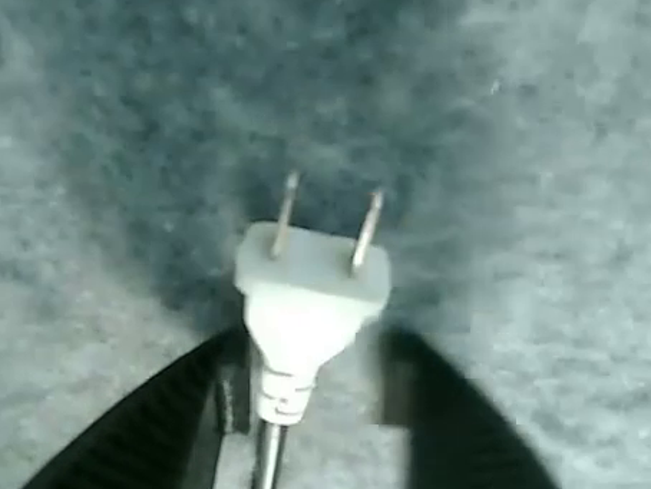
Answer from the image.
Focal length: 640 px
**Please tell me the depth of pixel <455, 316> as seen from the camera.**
Roughly 128 mm.

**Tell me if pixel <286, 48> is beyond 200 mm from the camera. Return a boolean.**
False

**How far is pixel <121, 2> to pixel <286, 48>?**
Roughly 27 mm.

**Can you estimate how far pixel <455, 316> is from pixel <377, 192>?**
Roughly 31 mm.

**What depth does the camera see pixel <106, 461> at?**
Roughly 92 mm.

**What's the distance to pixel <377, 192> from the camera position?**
Roughly 115 mm.

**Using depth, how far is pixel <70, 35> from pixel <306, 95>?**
Roughly 39 mm.

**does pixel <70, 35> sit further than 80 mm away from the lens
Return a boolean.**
True

